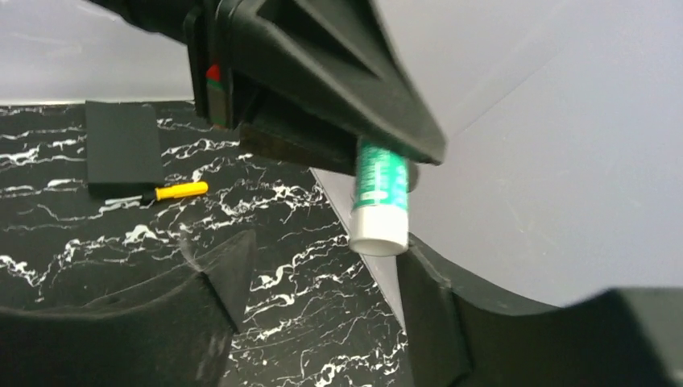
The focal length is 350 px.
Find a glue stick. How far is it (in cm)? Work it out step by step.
Position in the image: (378, 238)
Edge pixels: (378, 147), (378, 255)
Size in pixels = 255 − 147 = 108 px
True size ≈ 3.8 cm
Distance = focal length × true size / size in pixels = 350 × 3.8 / 108 = 12.3 cm
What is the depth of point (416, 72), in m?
0.56
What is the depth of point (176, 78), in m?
0.69
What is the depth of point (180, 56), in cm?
65.3
